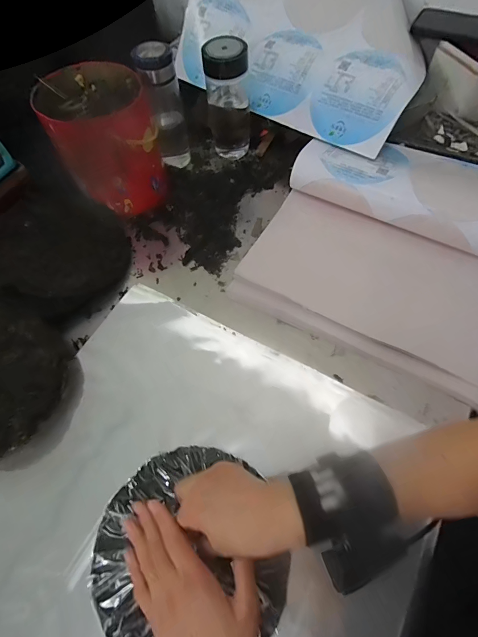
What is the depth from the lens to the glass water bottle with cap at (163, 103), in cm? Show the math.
Edge pixels: (147, 41), (186, 166)
Real size across the view ≈ 23.6 cm
Size in pixels = sqrt((186 - 147)^2 + (166 - 41)^2) = 131 px
Focal length ≈ 330 px
Distance = focal length * real size / size in pixels = 330 * 23.6 / 131 = 59.5 cm
